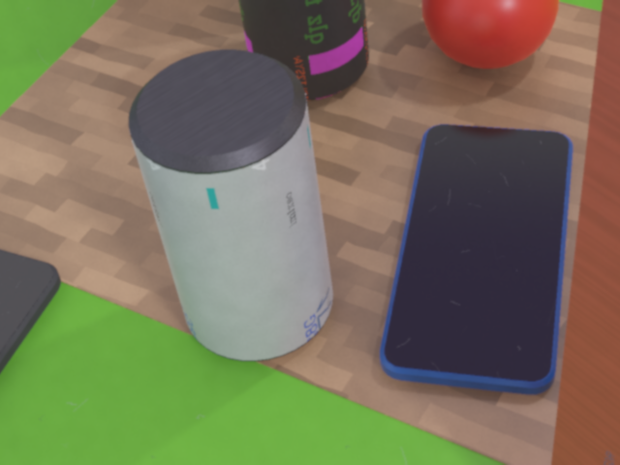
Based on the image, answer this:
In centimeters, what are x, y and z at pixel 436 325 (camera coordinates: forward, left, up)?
(47.7, -5.3, -3.9)

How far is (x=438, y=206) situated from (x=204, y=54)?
0.145m

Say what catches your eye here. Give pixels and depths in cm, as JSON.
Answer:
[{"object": "can", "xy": [236, 201], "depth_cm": 40.7}, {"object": "phone", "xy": [481, 261], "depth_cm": 49.8}]

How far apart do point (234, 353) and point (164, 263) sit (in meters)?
0.071

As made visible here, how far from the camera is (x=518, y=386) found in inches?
17.92

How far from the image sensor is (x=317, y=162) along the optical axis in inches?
22.11

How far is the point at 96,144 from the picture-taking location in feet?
1.924

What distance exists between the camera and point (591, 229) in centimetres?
28.4

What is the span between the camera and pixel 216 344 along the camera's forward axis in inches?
18.80

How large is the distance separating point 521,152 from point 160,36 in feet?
0.734

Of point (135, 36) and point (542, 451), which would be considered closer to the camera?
point (542, 451)

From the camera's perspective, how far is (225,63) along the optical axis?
0.428 metres

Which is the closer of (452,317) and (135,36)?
(452,317)

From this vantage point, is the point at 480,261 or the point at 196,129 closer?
the point at 196,129

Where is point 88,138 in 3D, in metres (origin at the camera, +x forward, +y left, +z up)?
(0.591, 0.115, 0.049)

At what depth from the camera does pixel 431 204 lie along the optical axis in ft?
1.718

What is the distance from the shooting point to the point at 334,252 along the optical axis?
52.1 cm

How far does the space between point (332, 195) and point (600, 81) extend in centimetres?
30.0
